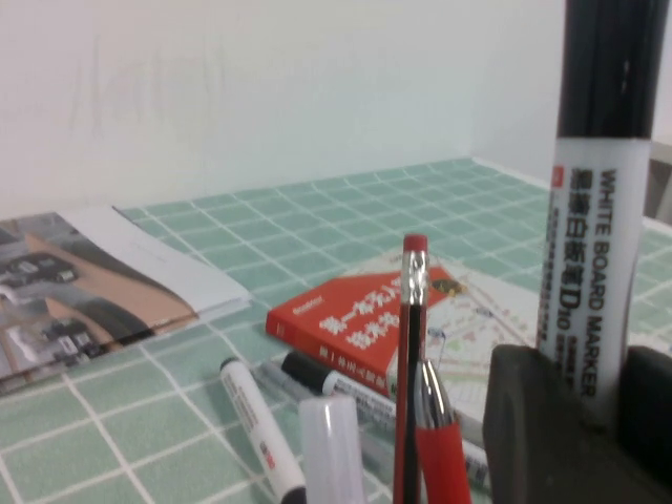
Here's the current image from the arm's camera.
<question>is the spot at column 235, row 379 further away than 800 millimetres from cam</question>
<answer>no</answer>
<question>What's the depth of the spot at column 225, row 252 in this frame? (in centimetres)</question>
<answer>51 centimetres from the camera.</answer>
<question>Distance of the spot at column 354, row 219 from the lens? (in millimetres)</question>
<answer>Close to 610 millimetres.</answer>
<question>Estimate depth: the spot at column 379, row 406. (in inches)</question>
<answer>I'd estimate 13 inches.</answer>
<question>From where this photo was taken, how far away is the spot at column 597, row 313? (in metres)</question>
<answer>Close to 0.11 metres.</answer>
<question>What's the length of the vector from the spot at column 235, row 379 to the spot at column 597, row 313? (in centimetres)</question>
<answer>The distance is about 27 centimetres.</answer>
